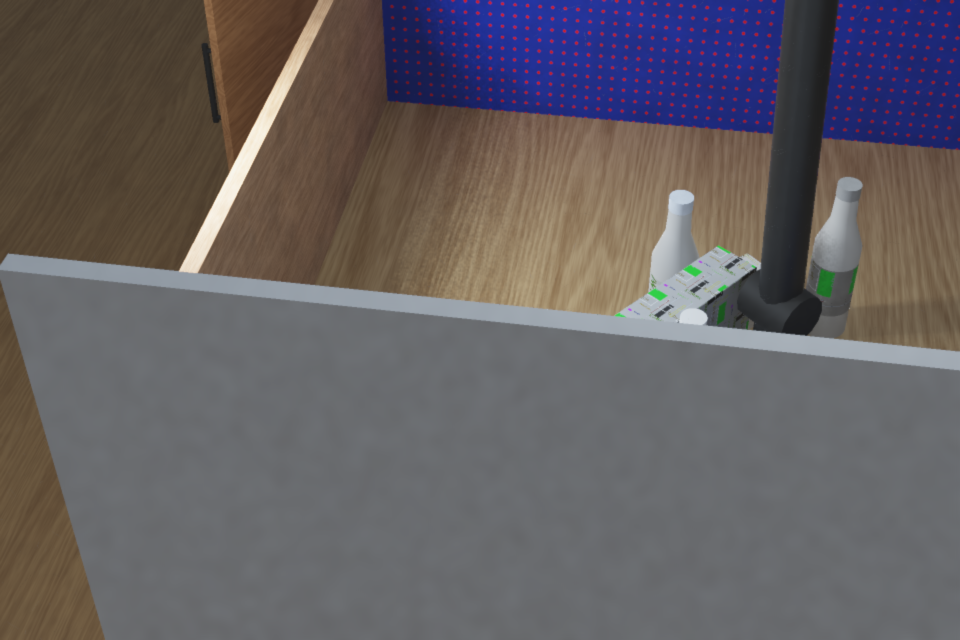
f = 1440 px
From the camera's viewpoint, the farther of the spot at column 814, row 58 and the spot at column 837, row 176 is the spot at column 837, row 176.
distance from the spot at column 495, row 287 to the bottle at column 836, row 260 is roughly 46 centimetres
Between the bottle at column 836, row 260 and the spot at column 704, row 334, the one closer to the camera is the spot at column 704, row 334.
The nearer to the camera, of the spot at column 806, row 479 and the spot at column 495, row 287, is the spot at column 806, row 479.
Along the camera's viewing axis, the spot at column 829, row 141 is 227 centimetres out.
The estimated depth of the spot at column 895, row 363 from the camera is 102 centimetres.
